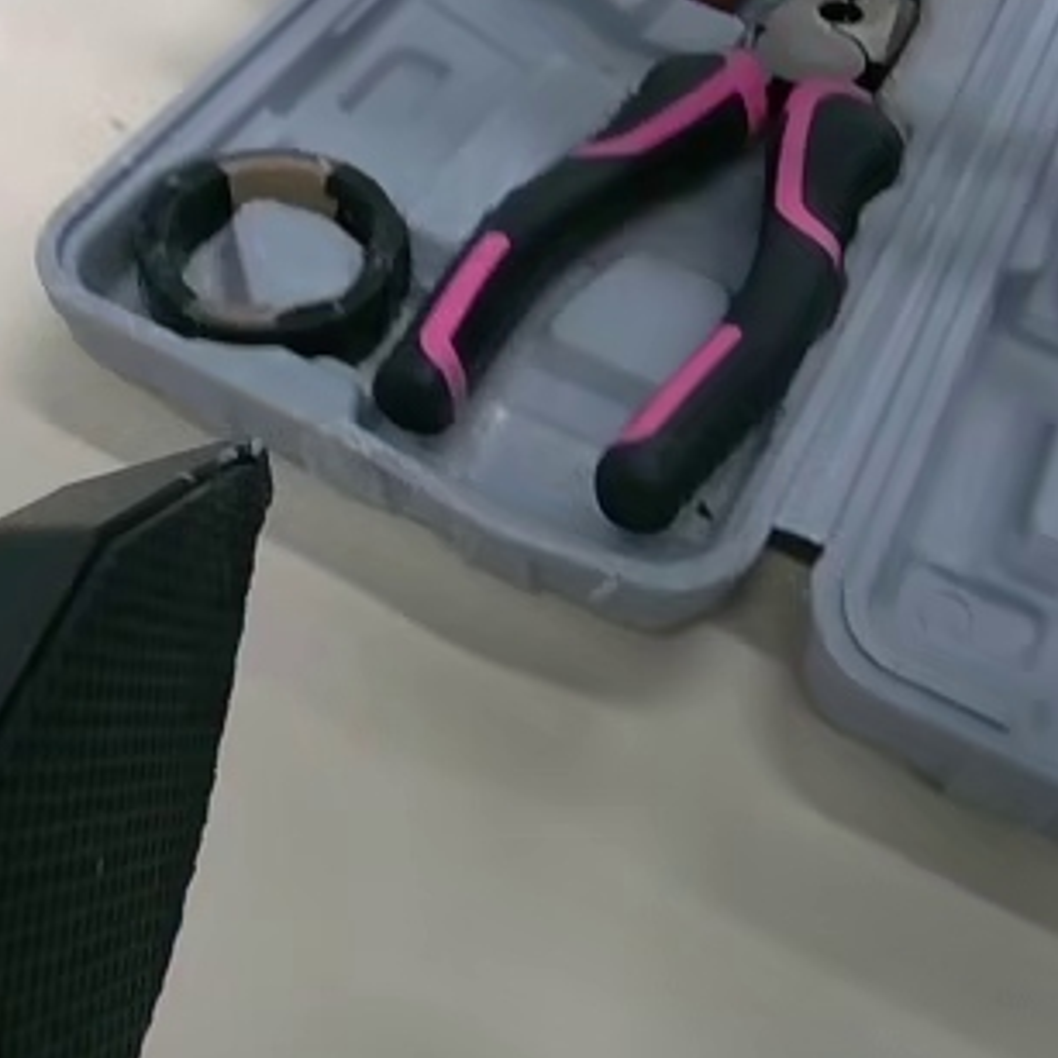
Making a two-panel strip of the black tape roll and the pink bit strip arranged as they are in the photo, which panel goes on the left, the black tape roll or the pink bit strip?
The black tape roll.
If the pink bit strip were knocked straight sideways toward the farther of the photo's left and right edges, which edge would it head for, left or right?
Left.
